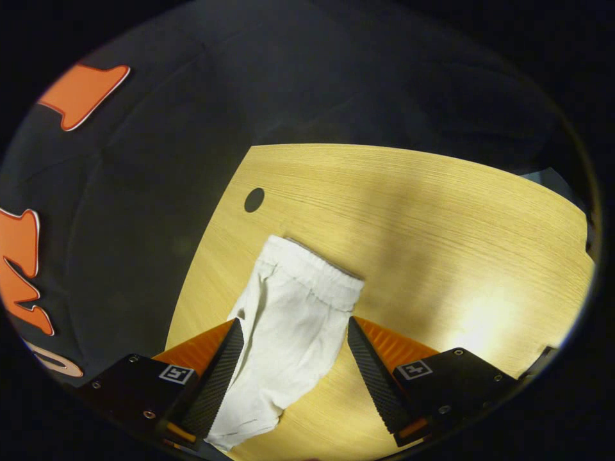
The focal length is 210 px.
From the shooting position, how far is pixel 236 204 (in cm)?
41.8

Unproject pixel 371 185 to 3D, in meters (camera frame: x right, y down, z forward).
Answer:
(0.085, -0.068, 0.257)

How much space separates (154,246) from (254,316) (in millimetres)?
308

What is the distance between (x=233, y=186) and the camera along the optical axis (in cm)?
45.9

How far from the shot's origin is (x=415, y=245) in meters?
0.198

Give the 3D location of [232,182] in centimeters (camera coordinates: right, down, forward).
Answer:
(-18.4, -13.5, 46.9)

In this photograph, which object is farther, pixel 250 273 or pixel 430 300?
pixel 250 273

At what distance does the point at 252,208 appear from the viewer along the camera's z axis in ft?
1.244

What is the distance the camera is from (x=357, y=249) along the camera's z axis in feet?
0.772

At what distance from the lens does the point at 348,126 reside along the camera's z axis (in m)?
0.518

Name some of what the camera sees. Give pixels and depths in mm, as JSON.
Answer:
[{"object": "wooden table", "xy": [422, 211], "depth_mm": 206}]

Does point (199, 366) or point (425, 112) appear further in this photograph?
point (425, 112)

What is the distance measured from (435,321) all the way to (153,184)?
519 mm

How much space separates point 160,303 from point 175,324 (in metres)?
0.081

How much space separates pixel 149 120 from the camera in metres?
0.253

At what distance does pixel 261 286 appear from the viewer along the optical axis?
0.901ft

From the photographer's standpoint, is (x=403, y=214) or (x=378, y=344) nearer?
(x=378, y=344)

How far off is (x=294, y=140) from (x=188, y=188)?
320mm
